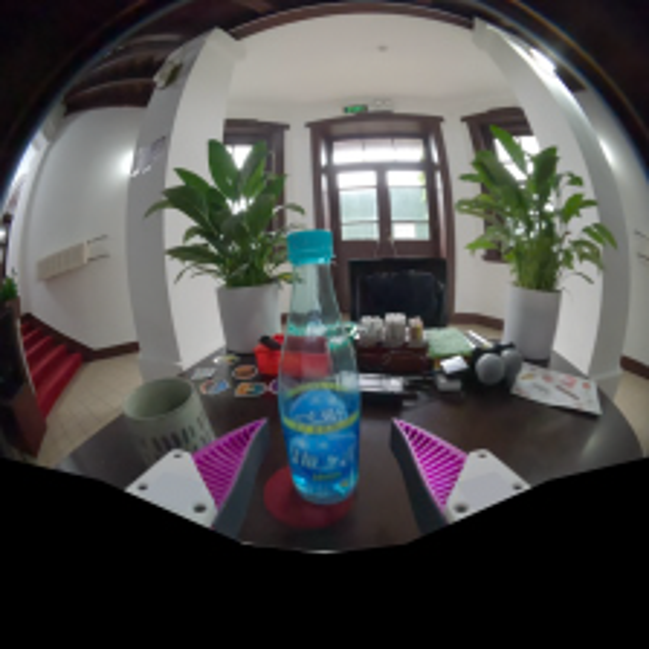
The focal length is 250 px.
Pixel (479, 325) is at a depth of 9.7 feet.
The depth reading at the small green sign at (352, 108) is 8.6 feet.
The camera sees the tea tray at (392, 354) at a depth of 1.4 feet.
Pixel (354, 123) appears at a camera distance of 8.9 feet.
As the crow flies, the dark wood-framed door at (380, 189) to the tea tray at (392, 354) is 11.4 feet.
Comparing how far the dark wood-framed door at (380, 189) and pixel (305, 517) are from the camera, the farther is the dark wood-framed door at (380, 189).
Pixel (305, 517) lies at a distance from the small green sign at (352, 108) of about 13.5 feet.
